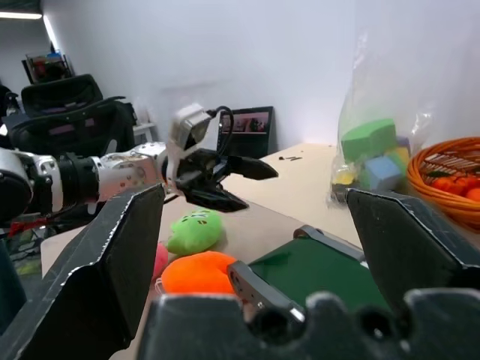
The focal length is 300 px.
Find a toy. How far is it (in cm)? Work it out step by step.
Pixel: (197, 232)
Endpoints: (166, 248), (220, 219)
Apparent size = √((220 − 166)² + (248 − 219)²) = 61 px
True size ≈ 10.0 cm
Depth = focal length × true size / apparent size = 300 × 10.0 / 61 = 49.2 cm
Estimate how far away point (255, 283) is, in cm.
30.0
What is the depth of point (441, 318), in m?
0.045
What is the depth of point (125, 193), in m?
0.081
